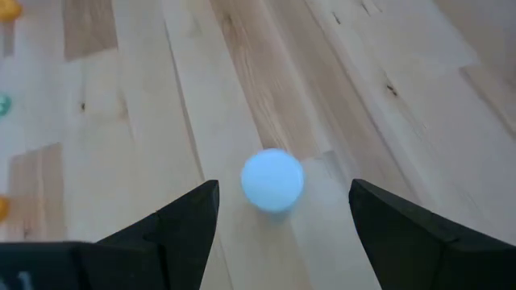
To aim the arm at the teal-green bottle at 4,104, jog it 21.4 cm to the left and 1.5 cm up.
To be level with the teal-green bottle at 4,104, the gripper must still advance 10.6 cm.
